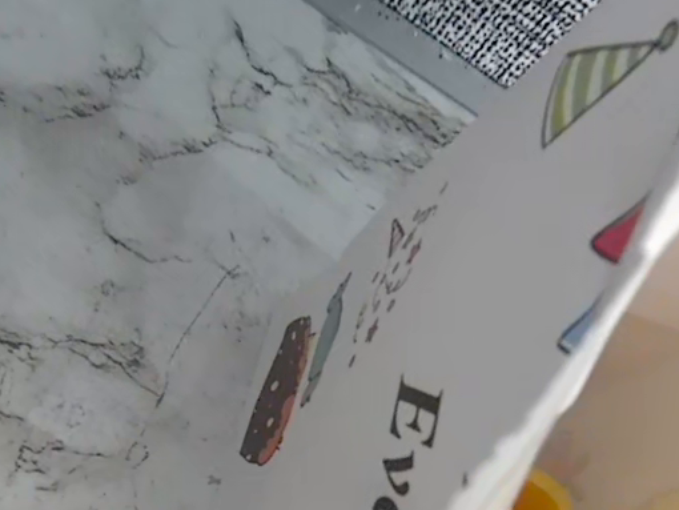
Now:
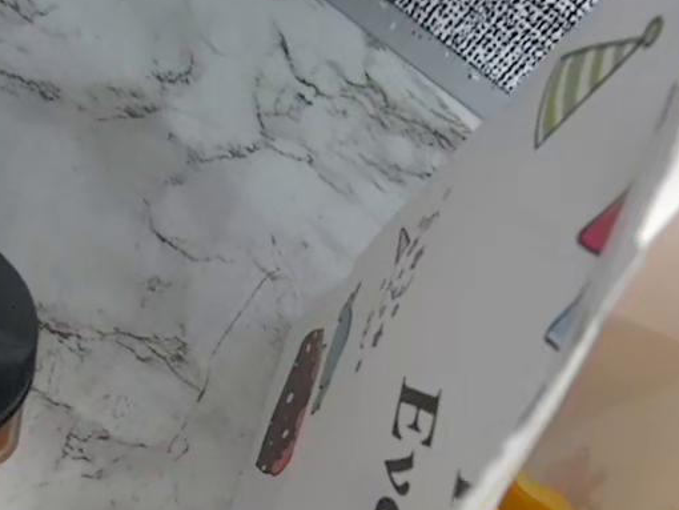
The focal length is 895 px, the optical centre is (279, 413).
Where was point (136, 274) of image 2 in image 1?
[88, 279]
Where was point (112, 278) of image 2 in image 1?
[63, 284]
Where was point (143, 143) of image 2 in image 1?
[92, 142]
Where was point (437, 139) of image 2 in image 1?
[404, 123]
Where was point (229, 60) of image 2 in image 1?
[182, 52]
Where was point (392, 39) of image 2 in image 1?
[355, 21]
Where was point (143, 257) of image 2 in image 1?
[95, 261]
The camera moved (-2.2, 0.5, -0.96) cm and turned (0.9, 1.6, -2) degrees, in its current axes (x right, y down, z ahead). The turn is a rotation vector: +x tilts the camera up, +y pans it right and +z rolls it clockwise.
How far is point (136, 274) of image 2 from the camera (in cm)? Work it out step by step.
Same point in image 1: (88, 279)
Lens distortion: small, but non-square pixels can throw off triangulation
Depth by eye ≈ 31.5 cm
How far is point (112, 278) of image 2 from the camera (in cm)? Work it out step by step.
Same point in image 1: (63, 284)
Lens distortion: small, but non-square pixels can throw off triangulation
Depth by eye ≈ 31.1 cm
